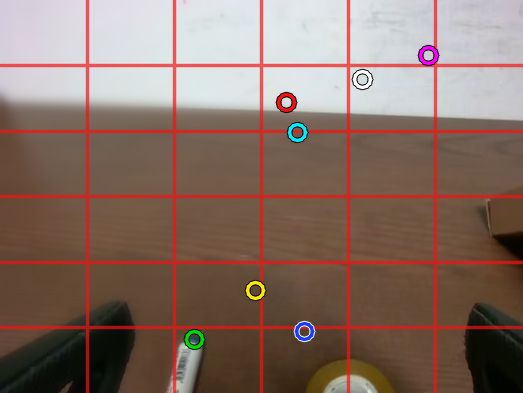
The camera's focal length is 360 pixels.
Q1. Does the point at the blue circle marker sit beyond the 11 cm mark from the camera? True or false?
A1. true

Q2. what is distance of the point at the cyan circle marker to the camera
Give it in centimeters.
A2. approximately 52.4 cm

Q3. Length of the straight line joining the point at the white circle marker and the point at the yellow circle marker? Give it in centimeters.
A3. approximately 36.6 cm

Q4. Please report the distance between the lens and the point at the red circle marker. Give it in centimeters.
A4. approximately 55.6 cm

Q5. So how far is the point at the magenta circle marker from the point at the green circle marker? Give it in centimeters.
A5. approximately 46.9 cm

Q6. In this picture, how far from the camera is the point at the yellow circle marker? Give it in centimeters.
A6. approximately 29.2 cm

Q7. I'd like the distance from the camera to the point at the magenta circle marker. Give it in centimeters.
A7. approximately 47.6 cm

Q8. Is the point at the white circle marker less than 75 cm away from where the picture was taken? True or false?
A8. true

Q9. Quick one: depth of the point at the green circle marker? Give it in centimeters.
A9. approximately 24.4 cm

